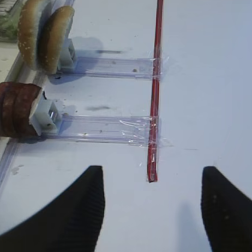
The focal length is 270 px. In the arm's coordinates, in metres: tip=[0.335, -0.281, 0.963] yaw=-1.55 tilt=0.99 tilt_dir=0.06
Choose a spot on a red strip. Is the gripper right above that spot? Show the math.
Red strip: pixel (155, 72)
Spot straight below the gripper: (161, 248)
Offset right in the picture ≈ -0.005 m
Offset up in the picture ≈ 0.235 m
Picture right, in the arm's axes = (cos(yaw), sin(yaw)) = (cos(-1.55), sin(-1.55)) = (0.021, -1.000)
Picture up, in the arm's axes = (-sin(yaw), cos(yaw)) = (1.000, 0.021)
Move = offset right × picture right + offset up × picture up = -0.005 × (0.021, -1.000) + 0.235 × (1.000, 0.021) = (0.235, 0.010) m
New position = tip + move = (0.335, -0.281) + (0.235, 0.010) = (0.570, -0.271) m
Distance to move = √(0.235² + 0.010²) = 0.235 m
Lined up (within 0.02 m)? 0.235 ≥ 0.02, so no
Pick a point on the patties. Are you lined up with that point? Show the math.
Patties: pixel (12, 108)
Spot straight below the gripper: (161, 248)
Offset right in the picture ≈ -0.152 m
Offset up in the picture ≈ 0.124 m
Picture right, in the arm's axes = (cos(yaw), sin(yaw)) = (cos(-1.55), sin(-1.55)) = (0.021, -1.000)
Picture up, in the arm's axes = (-sin(yaw), cos(yaw)) = (1.000, 0.021)
Move = offset right × picture right + offset up × picture up = -0.152 × (0.021, -1.000) + 0.124 × (1.000, 0.021) = (0.121, 0.155) m
New position = tip + move = (0.335, -0.281) + (0.121, 0.155) = (0.456, -0.126) m
Distance to move = √(0.121² + 0.155²) = 0.197 m
Lined up (within 0.02 m)? 0.197 ≥ 0.02, so no
